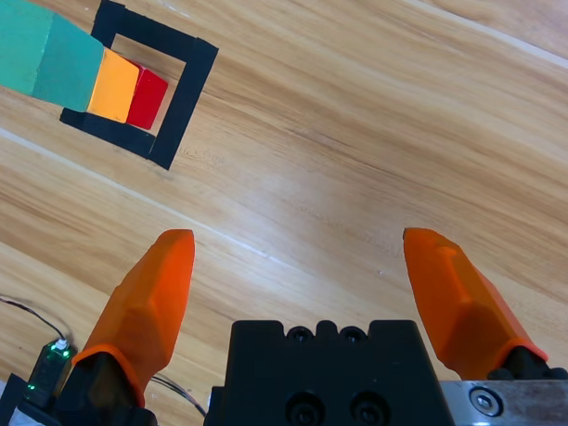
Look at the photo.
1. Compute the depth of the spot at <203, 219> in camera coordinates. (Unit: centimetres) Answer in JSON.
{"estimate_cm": 29.3}
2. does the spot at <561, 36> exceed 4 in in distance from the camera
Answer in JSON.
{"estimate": true}
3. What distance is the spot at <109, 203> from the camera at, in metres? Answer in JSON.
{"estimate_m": 0.300}
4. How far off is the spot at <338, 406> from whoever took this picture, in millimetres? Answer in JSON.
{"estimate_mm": 65}
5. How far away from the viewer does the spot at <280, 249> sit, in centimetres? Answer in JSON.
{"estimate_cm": 28.9}
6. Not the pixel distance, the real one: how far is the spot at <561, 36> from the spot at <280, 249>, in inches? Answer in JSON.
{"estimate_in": 9.9}
